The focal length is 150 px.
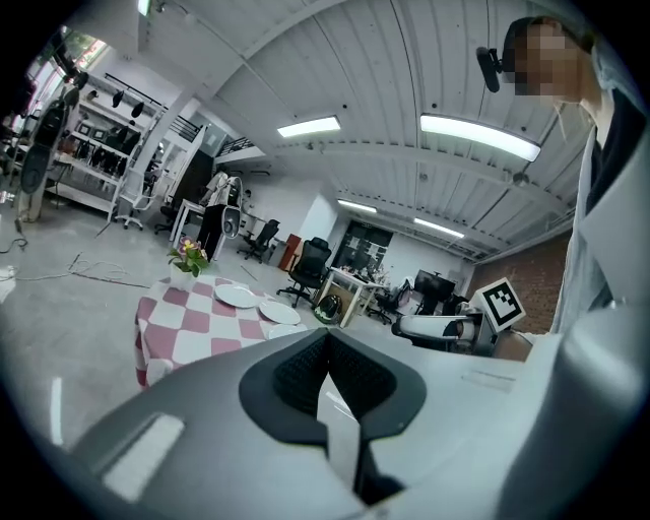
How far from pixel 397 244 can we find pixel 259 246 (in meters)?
4.19

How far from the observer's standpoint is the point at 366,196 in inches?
166.02

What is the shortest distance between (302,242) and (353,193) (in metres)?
2.13

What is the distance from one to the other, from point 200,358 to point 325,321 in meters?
2.00

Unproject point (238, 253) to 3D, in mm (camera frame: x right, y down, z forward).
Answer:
(-2161, -65, 3439)

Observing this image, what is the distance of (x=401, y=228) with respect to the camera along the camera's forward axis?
184.76 inches

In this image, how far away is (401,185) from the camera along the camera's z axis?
115.50 inches

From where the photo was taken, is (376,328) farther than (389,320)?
No

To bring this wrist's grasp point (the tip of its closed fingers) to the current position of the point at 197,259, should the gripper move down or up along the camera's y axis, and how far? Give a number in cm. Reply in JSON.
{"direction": "up", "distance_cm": 4.4}

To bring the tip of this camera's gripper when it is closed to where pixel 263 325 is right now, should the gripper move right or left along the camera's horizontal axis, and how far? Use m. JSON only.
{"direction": "left", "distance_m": 0.195}

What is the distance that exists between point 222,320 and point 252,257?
3754 mm

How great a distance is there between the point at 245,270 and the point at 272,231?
4.089ft

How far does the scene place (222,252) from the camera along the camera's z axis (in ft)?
9.67

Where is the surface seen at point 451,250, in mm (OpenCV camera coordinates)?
(3902, -179, 4048)

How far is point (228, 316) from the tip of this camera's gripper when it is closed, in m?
0.40

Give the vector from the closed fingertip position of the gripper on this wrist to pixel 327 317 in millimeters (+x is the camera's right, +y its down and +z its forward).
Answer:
(1, 799, 1932)

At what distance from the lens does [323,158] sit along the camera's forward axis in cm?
323.0

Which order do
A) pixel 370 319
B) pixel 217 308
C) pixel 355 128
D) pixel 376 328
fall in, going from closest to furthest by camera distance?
pixel 217 308, pixel 355 128, pixel 376 328, pixel 370 319

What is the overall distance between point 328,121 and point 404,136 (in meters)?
1.10

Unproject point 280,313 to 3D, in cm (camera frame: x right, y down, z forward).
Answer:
(-16.5, 20.6, 52.0)

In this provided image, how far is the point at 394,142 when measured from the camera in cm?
192.7

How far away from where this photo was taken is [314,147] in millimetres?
2692

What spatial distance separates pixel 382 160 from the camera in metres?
2.51

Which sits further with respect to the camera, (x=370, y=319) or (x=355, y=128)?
(x=370, y=319)

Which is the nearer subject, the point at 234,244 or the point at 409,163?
the point at 409,163

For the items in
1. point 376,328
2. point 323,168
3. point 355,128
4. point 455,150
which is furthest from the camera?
point 323,168

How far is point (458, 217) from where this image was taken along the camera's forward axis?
9.367 ft
